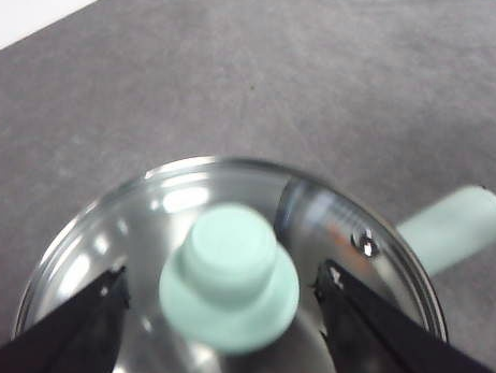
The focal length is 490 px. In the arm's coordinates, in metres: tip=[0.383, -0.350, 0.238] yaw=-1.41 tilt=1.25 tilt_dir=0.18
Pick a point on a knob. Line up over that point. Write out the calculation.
Knob: pixel (229, 275)
Going straight down, the gripper lands at: (231, 345)
Error right in the picture: about 0.001 m
Error up in the picture: about 0.011 m
Picture right, in the arm's axes = (cos(yaw), sin(yaw)) = (cos(-1.41), sin(-1.41)) = (0.160, -0.987)
Picture up, in the arm's axes = (-sin(yaw), cos(yaw)) = (0.987, 0.160)
Move = error right * picture right + error up * picture up = 0.001 * (0.160, -0.987) + 0.011 * (0.987, 0.160) = (0.011, 0.001) m
New position = tip + move = (0.383, -0.350) + (0.011, 0.001) = (0.394, -0.349) m
Length of the move = sqrt(0.011^2 + 0.001^2) = 0.011 m
Lined up before the move (within 0.02 m)? 0.011 < 0.02, so yes
